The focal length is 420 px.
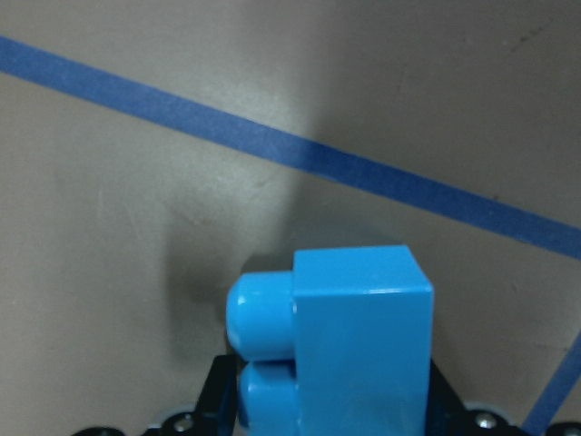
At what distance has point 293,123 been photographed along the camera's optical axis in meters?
0.128

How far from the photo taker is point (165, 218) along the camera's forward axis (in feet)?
0.453

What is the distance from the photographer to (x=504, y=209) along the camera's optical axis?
0.450 feet

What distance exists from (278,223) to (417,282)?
49mm

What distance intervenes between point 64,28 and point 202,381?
0.412 ft

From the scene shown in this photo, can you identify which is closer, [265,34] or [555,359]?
[265,34]

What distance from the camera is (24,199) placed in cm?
13.6

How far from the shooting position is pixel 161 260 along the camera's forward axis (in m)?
0.143

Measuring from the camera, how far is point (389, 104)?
0.127 metres

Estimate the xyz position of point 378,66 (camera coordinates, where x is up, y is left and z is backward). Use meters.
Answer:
(0.045, -0.025, -0.123)

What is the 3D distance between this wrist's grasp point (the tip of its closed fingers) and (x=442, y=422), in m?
0.051

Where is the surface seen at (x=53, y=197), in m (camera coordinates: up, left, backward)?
(0.007, 0.077, -0.136)

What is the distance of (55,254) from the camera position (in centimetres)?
14.2

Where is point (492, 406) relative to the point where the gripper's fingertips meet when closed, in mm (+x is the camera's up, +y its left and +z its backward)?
(-14, -64, -2)

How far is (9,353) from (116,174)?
8.3cm

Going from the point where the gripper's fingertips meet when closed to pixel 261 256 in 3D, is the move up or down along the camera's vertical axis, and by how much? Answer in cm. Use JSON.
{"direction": "up", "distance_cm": 4.5}

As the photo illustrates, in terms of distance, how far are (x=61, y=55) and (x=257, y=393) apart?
4.57 inches

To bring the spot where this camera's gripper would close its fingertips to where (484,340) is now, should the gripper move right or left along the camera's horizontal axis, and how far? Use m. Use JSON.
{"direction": "right", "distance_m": 0.057}

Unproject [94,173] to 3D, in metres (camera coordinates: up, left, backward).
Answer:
(0.015, 0.063, -0.133)

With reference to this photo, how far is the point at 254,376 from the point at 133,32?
109 millimetres

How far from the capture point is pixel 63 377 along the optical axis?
15.8 cm

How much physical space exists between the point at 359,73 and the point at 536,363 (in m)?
0.124

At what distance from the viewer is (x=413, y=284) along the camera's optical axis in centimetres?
11.1
